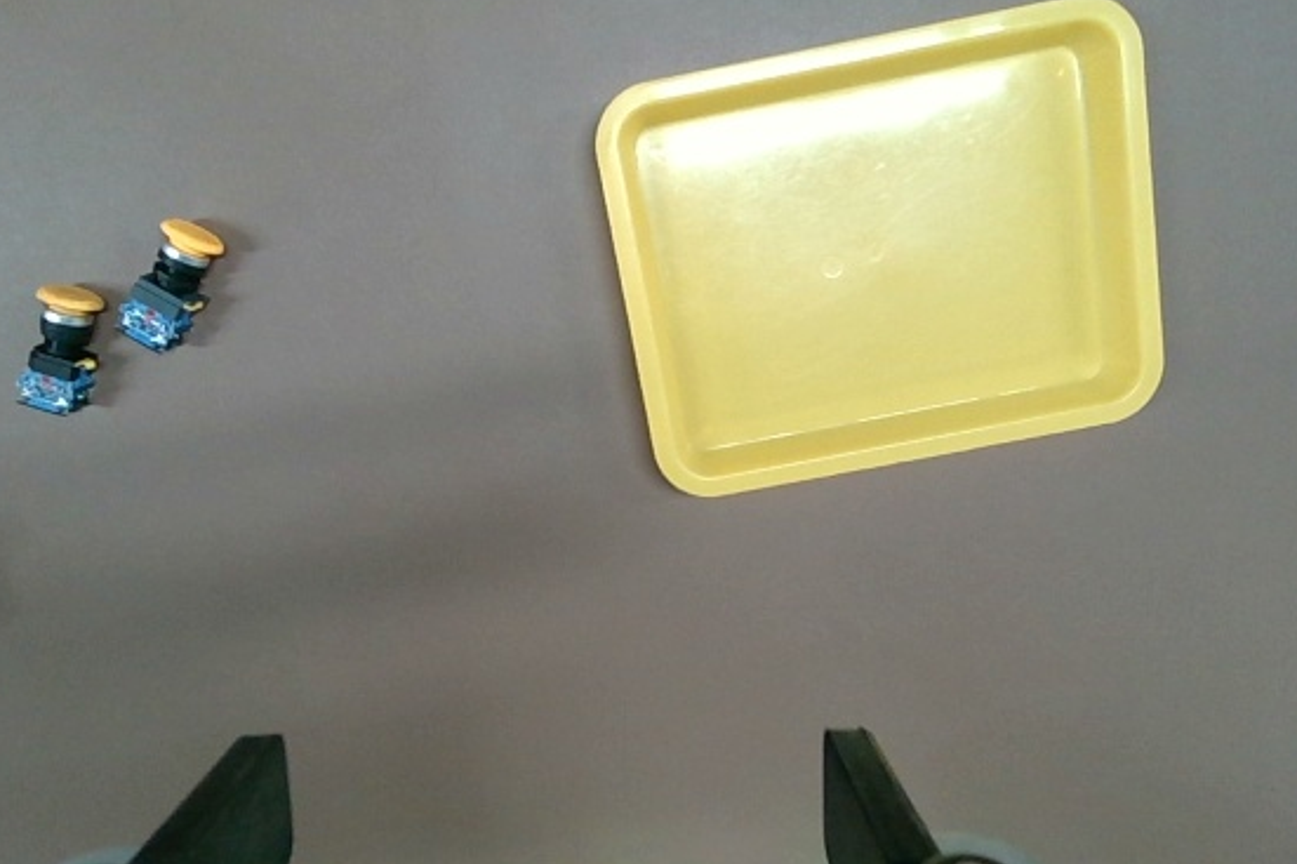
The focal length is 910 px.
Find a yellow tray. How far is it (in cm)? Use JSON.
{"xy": [886, 238], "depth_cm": 59.1}
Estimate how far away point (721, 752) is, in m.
0.672
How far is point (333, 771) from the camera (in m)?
0.677
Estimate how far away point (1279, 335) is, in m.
0.602
